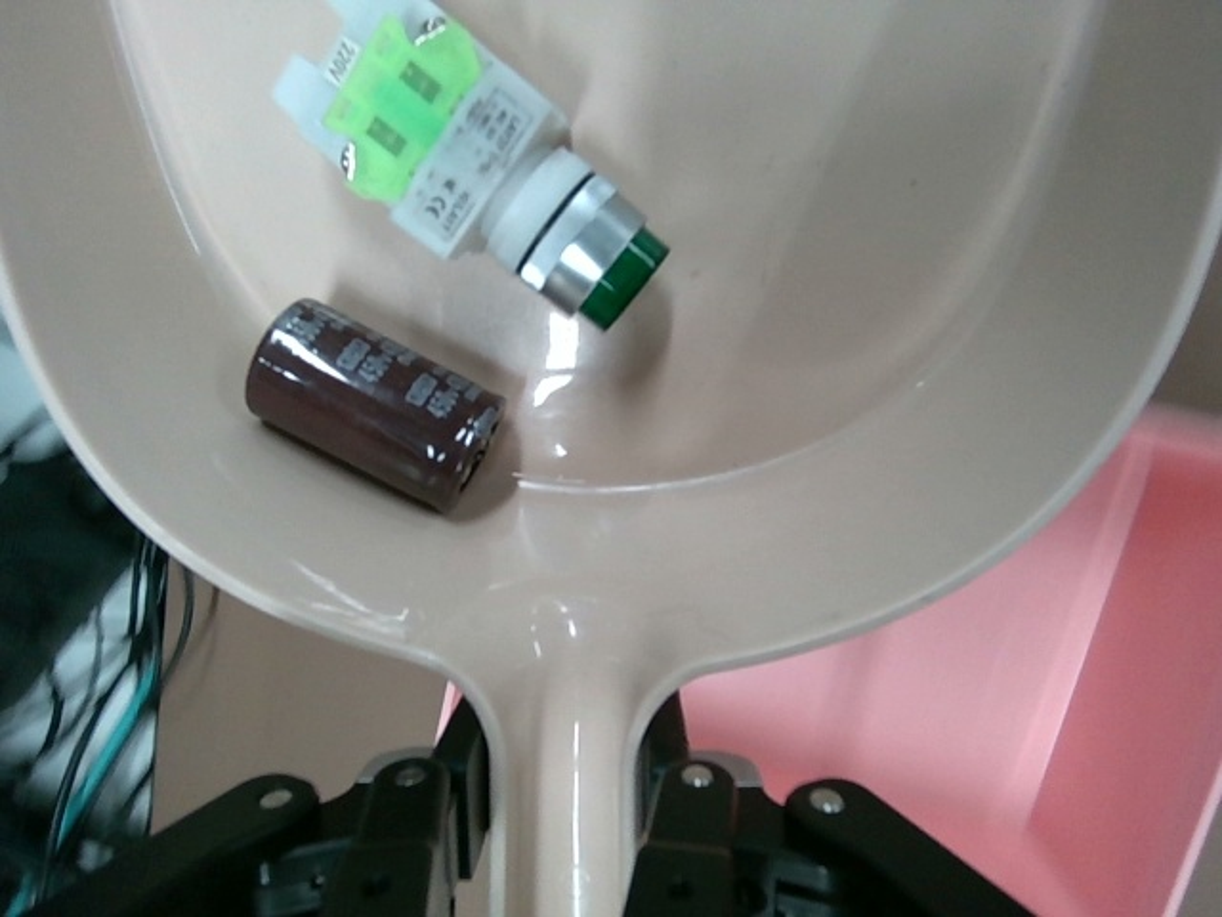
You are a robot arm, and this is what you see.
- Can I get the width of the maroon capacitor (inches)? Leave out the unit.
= 1.2
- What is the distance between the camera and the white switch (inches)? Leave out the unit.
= 6.5
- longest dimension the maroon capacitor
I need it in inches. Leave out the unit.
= 2.2
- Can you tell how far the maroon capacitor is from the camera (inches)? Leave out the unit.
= 6.7
